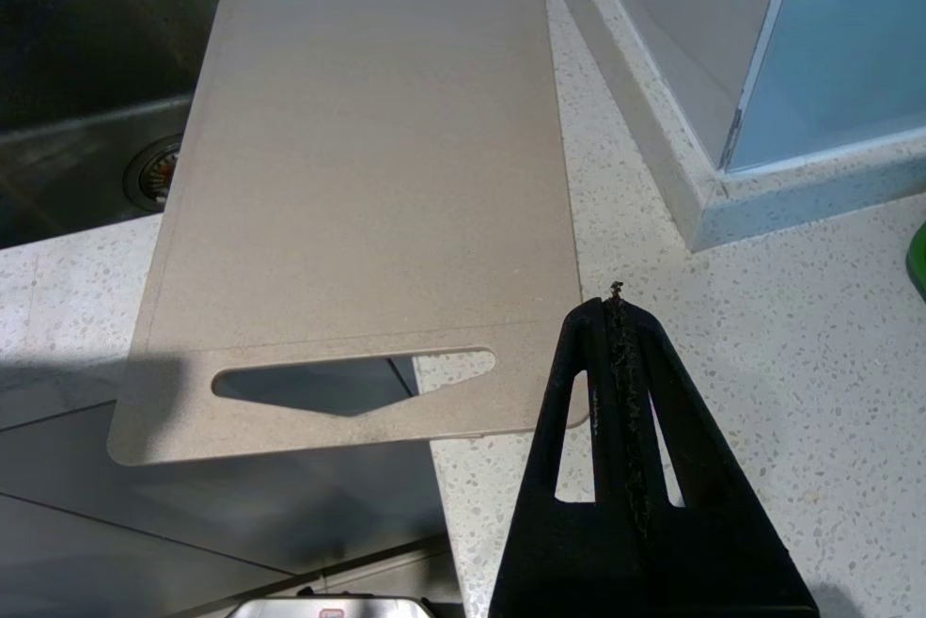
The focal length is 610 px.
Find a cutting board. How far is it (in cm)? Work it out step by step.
Pixel: (368, 238)
Endpoints: (161, 232), (572, 232)
Apparent size = 572 − 161 = 411 px
Actual size ≈ 24.8 cm
Depth = focal length × actual size ÷ apparent size = 610 × 24.8 ÷ 411 = 36.8 cm
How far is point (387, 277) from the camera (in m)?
0.346
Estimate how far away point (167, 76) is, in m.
0.706
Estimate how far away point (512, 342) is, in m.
0.325
